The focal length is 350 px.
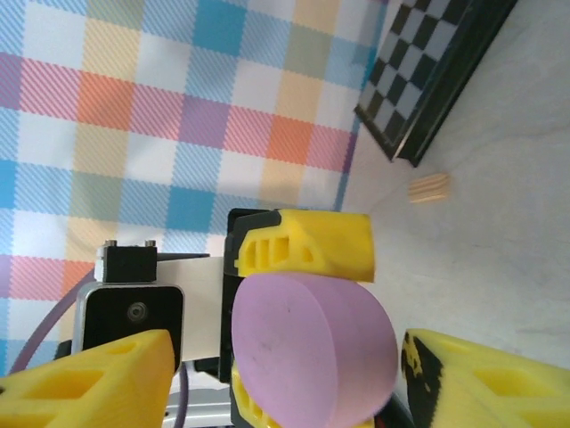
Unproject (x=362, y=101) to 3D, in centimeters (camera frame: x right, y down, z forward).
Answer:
(14.1, -19.7, 60.4)

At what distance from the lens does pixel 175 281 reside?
0.18 m

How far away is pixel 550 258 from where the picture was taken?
1.016ft

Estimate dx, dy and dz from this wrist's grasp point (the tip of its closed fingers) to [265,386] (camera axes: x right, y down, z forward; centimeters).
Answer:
(-0.6, 1.4, 0.8)

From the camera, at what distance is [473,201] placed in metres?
0.40

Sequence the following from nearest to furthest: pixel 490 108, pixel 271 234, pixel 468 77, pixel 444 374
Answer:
1. pixel 444 374
2. pixel 271 234
3. pixel 490 108
4. pixel 468 77

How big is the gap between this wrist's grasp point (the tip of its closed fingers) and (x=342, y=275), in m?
0.03

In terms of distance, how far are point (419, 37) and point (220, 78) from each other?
1.168 ft

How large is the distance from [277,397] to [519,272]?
0.33 m

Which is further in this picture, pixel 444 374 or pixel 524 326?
pixel 524 326

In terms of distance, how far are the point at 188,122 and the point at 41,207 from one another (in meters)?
0.31

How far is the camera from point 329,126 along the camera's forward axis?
2.425ft

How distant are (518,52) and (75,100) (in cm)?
66.0

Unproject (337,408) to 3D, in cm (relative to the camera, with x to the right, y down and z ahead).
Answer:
(1.3, 4.4, 7.9)

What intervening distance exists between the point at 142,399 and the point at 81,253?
2.279ft

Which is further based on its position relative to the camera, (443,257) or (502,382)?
(443,257)

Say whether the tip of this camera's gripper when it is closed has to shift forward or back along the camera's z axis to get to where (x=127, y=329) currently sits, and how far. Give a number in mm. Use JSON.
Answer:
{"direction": "forward", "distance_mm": 52}

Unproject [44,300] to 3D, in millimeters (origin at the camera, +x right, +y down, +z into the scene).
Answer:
(-460, 164, 673)

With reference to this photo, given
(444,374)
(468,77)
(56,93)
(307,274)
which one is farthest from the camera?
(56,93)

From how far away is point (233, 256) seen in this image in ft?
0.50

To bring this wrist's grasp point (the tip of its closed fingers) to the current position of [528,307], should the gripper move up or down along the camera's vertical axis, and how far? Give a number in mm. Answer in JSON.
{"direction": "down", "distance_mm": 50}

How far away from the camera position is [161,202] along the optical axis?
68.5 centimetres

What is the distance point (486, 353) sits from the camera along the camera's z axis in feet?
0.24

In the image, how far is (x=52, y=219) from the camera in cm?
64.5

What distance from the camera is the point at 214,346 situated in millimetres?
178

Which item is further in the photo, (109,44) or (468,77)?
(109,44)

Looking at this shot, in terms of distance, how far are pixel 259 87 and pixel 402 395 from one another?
57.4cm
